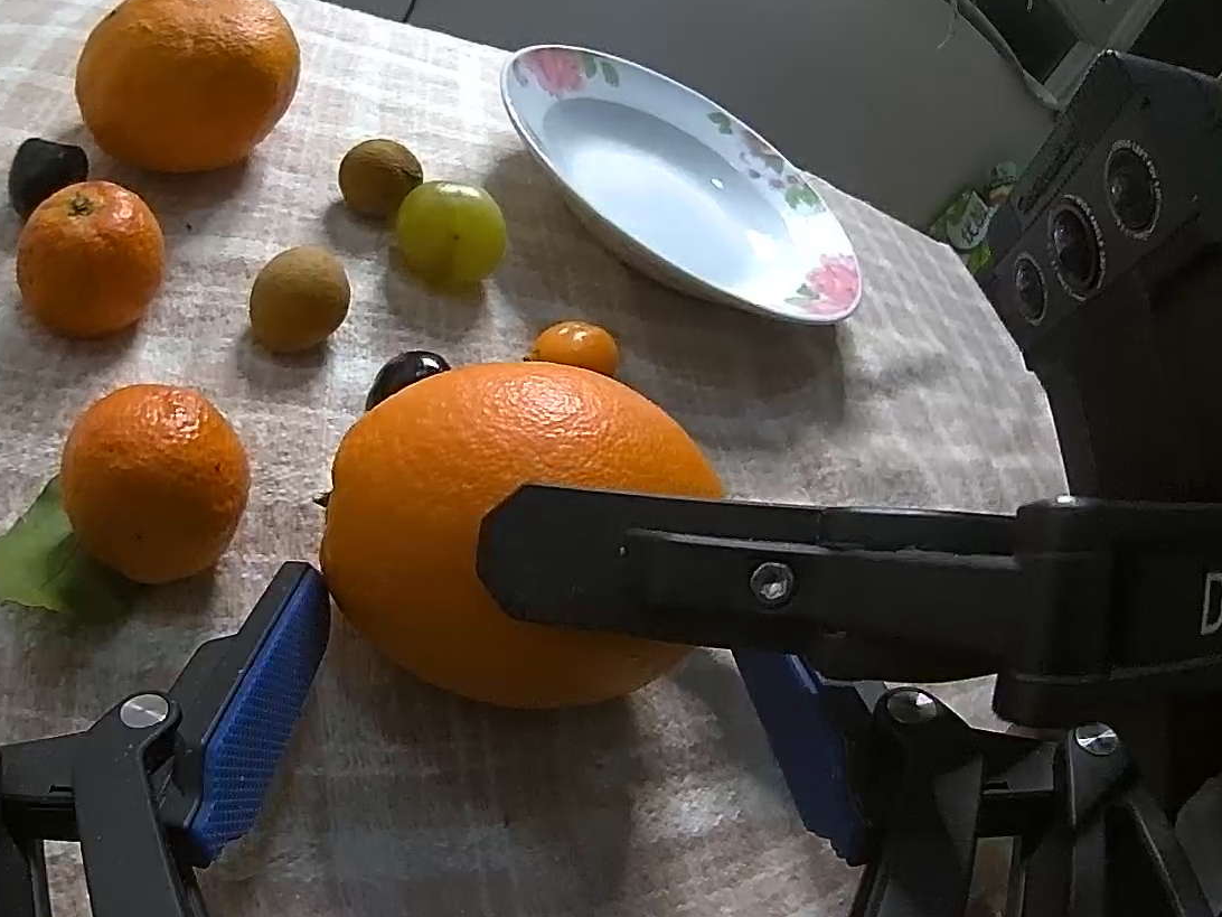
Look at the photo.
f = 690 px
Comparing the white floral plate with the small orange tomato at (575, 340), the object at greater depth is the white floral plate.
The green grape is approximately 1.3 inches in width.
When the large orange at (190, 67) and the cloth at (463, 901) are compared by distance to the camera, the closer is the cloth.
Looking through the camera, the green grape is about 7.7 inches away.
